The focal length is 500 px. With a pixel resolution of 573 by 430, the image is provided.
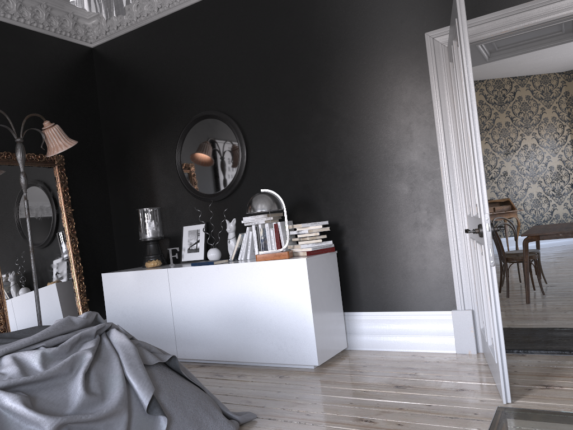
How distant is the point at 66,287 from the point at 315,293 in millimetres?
2799

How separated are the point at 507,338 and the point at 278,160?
2512 millimetres

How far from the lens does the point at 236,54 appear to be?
485 centimetres

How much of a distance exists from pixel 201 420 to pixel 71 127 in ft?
13.5

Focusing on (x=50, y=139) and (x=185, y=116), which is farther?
(x=185, y=116)

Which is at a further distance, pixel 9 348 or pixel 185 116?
pixel 185 116

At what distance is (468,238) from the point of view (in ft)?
12.6

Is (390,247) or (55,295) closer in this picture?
(390,247)

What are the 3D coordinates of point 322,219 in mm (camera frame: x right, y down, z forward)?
(321, -52, 4480)

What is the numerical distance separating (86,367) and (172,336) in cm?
232

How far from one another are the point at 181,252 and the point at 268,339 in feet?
5.46

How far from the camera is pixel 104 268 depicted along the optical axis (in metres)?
5.75

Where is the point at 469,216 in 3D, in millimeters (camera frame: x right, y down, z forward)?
(1341, -58, 3642)

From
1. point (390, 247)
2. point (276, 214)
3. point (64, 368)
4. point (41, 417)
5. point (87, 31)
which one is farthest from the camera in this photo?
point (87, 31)

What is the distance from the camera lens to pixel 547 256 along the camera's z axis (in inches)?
372

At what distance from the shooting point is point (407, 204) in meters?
4.07

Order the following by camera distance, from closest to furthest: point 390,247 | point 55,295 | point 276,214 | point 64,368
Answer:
point 64,368 < point 390,247 < point 276,214 < point 55,295

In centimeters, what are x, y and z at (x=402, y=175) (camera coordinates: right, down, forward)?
(96, -41, 408)

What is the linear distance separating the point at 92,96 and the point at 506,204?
8663 mm

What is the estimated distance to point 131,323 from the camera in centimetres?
489

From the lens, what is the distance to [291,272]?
3.92m

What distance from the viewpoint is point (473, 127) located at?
280cm

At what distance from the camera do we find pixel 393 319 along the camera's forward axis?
417cm
